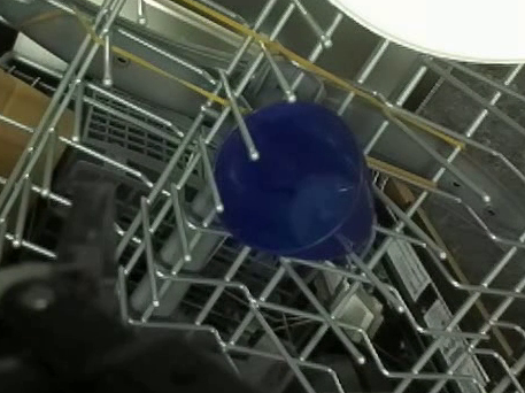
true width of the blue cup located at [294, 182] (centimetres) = 7.5
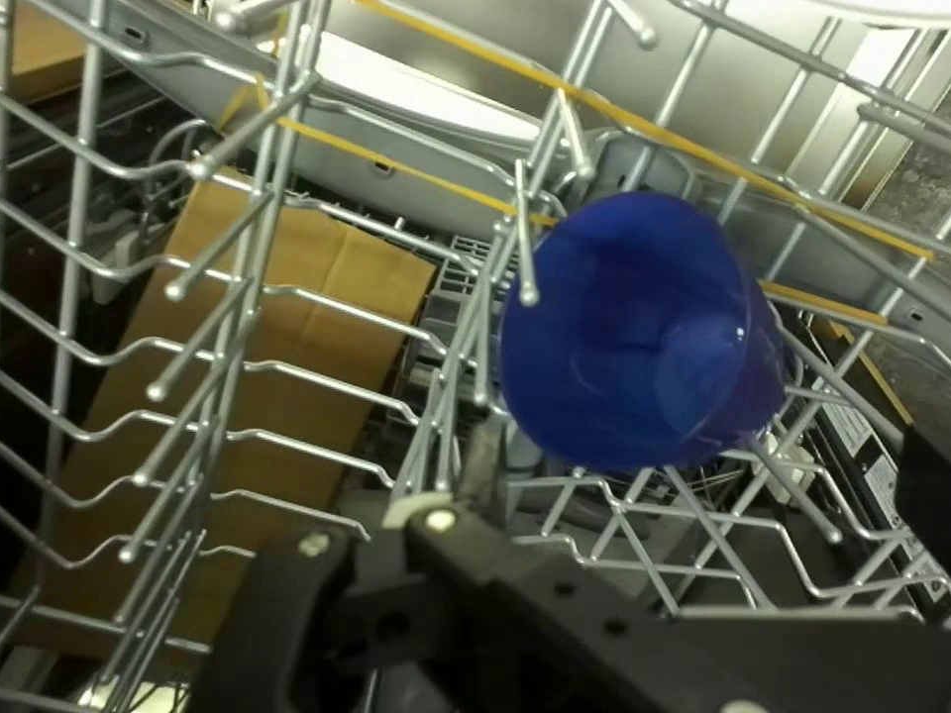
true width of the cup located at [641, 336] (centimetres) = 7.5
